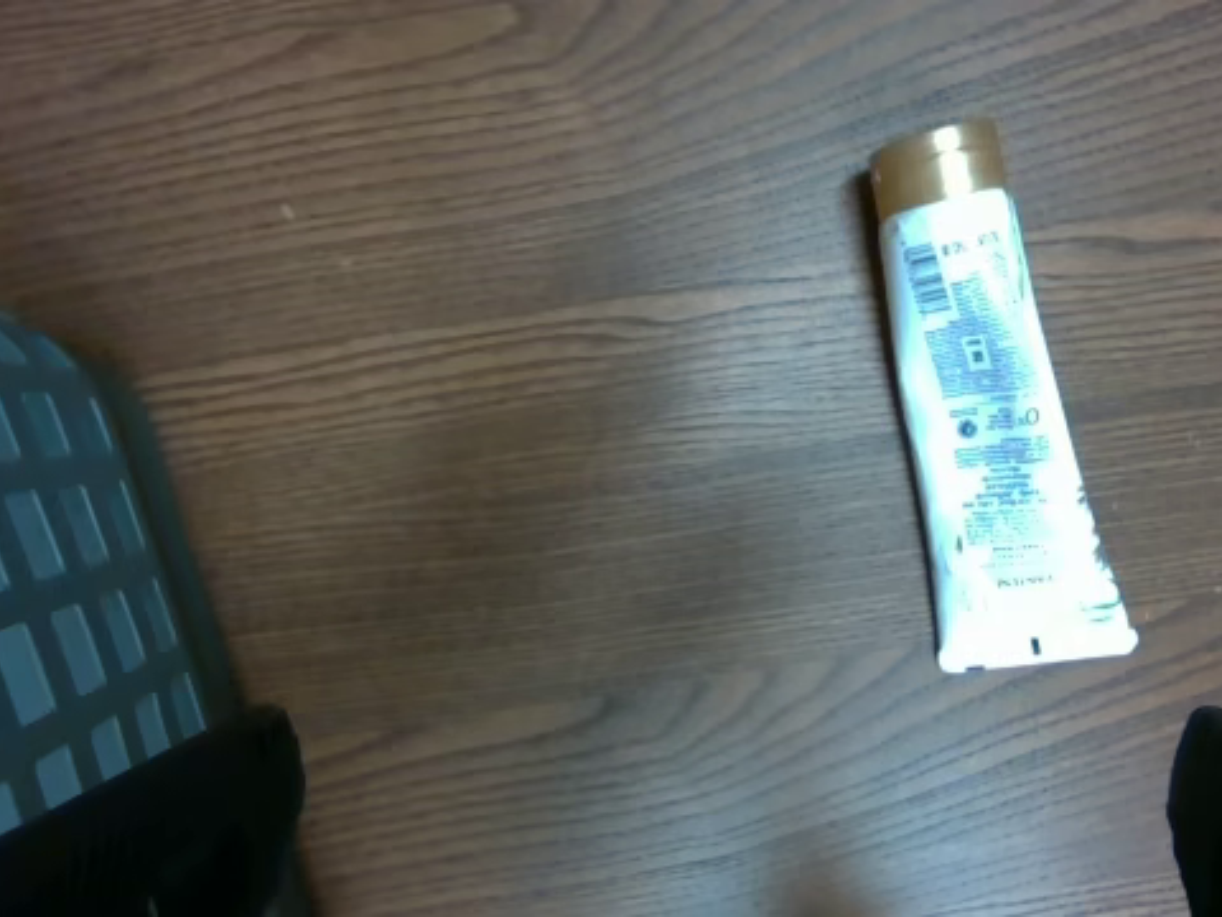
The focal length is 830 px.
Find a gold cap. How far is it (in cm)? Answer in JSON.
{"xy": [940, 164], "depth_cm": 29.3}
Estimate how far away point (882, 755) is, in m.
0.356
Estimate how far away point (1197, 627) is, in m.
0.355
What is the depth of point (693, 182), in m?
0.334
